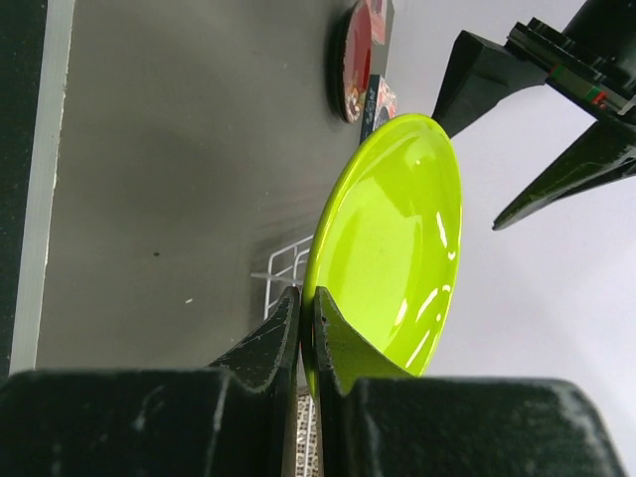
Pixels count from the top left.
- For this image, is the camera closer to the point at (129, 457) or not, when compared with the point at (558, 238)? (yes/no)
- yes
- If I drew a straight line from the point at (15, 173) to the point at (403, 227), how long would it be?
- 18.7 centimeters
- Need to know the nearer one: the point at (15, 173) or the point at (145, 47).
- the point at (15, 173)
